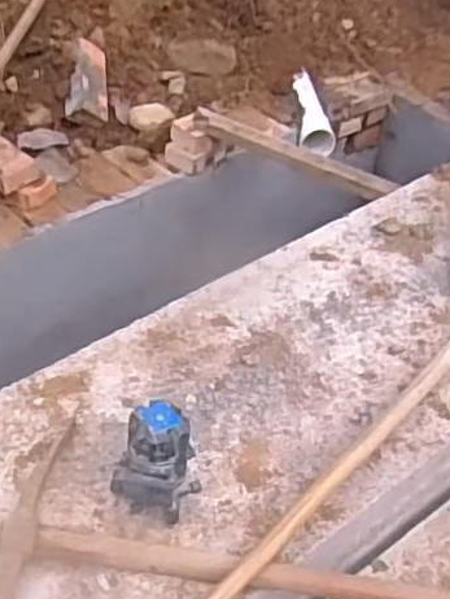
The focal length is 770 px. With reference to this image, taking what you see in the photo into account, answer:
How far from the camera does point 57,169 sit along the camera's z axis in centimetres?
231.6

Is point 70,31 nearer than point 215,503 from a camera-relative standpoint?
No

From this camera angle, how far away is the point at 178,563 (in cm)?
107.3

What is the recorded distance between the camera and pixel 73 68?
249.3 centimetres

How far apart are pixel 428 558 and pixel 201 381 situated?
1.690ft

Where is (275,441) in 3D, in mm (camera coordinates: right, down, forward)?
(88, 246, 1315)

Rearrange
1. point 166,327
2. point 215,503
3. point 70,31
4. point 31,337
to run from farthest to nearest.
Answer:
point 70,31, point 31,337, point 166,327, point 215,503

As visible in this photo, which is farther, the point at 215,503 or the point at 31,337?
the point at 31,337

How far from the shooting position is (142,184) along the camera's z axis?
2.479 metres

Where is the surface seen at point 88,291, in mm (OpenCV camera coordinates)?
(-396, -19, 2247)

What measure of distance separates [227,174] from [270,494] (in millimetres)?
1542

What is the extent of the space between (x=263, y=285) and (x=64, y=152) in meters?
1.034

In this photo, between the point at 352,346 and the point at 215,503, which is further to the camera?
the point at 352,346

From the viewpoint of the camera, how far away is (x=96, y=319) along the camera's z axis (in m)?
2.292

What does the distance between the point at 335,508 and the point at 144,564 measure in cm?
33.1

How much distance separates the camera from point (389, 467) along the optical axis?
1305 millimetres

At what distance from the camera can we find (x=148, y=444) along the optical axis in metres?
1.046

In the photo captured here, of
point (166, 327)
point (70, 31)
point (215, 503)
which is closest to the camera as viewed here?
point (215, 503)

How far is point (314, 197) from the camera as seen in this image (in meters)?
2.545

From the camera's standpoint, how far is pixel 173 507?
110.5 centimetres

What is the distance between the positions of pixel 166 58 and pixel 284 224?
67.9 centimetres

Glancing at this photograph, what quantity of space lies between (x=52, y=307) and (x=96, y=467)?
1035mm

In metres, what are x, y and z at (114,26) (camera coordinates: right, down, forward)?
(-0.357, -0.832, 2.629)
